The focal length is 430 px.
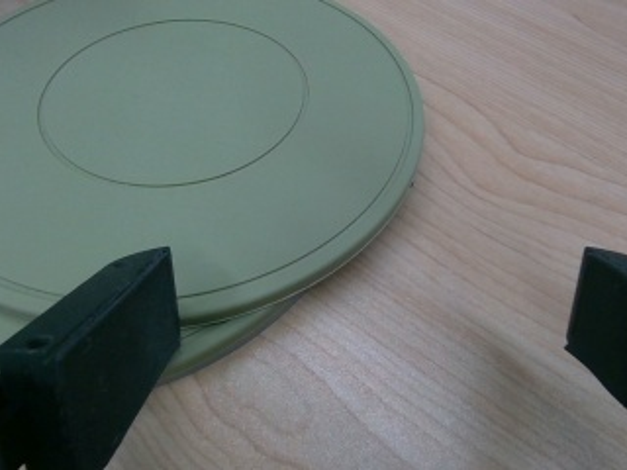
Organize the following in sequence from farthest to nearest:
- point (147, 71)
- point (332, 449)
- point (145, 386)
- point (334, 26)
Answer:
1. point (334, 26)
2. point (147, 71)
3. point (332, 449)
4. point (145, 386)

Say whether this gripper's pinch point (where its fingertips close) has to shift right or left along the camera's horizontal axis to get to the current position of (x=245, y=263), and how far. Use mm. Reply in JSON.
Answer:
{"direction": "left", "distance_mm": 30}

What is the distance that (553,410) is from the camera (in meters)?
0.10

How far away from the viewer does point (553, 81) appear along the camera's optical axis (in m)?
0.17

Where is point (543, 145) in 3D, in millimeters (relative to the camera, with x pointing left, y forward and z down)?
(-86, 153, -33)

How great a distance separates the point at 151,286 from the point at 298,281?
0.03 m

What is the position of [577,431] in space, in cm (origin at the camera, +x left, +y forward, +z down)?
(-6.4, 10.0, 4.8)

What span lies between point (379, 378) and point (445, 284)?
0.03 metres

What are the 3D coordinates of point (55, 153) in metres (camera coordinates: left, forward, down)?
(0.064, 0.109, -0.020)

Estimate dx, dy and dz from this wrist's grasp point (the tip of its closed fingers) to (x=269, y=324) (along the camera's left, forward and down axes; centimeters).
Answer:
(2.6, 0.1, 1.7)

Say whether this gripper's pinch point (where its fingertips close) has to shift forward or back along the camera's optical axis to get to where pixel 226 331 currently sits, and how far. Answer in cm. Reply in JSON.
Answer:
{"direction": "back", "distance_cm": 1.8}

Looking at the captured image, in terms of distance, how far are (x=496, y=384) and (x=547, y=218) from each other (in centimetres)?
6.0

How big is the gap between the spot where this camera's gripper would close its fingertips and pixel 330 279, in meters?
0.01

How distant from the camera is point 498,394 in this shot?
105 mm

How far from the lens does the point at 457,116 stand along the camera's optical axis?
161 millimetres

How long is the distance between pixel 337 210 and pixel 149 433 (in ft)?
0.22

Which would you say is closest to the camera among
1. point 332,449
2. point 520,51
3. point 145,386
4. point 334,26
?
point 145,386

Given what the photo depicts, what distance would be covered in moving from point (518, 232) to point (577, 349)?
5.8 centimetres

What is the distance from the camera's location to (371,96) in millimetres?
132

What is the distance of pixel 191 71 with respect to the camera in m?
0.14

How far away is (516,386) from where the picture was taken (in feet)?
0.35

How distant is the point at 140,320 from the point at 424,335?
0.07m

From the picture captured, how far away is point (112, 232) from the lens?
0.322 feet

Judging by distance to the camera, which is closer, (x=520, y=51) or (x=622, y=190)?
(x=622, y=190)

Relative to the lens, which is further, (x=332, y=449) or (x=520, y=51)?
(x=520, y=51)

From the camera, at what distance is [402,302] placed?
0.12 meters

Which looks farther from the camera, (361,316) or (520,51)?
(520,51)
